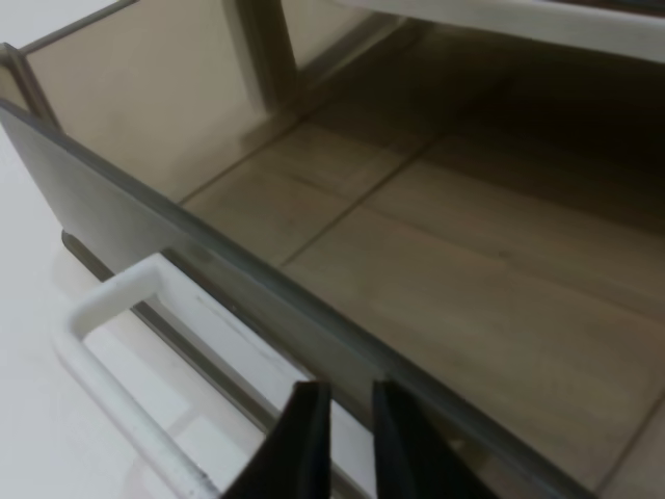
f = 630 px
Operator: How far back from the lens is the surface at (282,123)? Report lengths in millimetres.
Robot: 342
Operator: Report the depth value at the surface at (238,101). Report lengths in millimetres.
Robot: 324
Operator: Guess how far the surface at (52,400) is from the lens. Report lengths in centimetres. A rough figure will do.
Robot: 22
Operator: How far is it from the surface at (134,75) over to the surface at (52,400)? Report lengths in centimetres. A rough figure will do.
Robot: 14
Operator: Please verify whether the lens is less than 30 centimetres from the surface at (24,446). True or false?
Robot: true
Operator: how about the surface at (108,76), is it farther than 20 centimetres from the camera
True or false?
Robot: true
